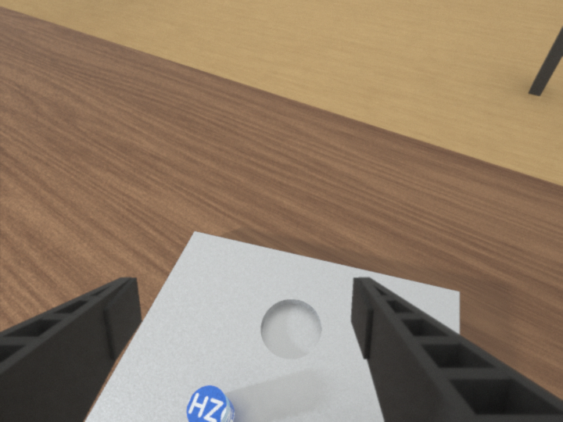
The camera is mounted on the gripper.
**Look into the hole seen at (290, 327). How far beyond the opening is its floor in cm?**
0.7 centimeters

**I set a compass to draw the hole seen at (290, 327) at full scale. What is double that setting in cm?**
3.3 centimeters

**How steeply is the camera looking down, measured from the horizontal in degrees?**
50 deg

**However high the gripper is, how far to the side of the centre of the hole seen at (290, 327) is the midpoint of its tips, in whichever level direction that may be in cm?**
2.7 centimeters

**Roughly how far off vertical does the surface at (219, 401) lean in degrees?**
90 deg

